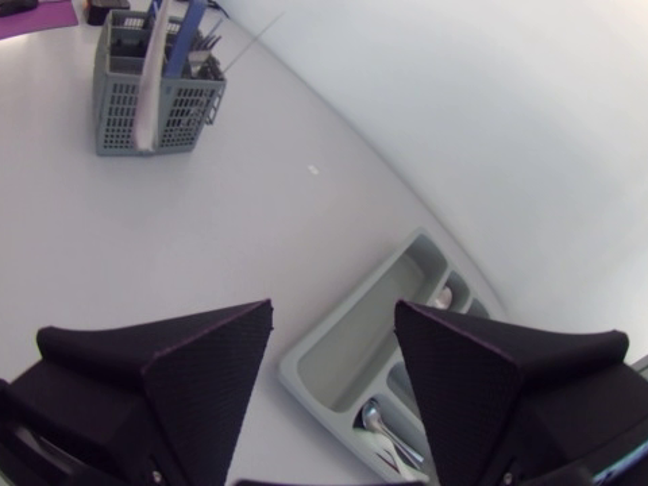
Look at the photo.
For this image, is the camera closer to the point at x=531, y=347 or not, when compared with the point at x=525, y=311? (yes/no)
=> Yes
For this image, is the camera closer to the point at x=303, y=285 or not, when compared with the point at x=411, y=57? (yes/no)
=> Yes
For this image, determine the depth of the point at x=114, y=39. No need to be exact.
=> Depth: 28 cm.
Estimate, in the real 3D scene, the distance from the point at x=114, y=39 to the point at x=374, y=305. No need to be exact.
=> They're about 53 cm apart.
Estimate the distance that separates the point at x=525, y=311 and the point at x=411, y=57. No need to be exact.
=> Approximately 71 cm.
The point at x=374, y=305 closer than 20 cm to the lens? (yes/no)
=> No
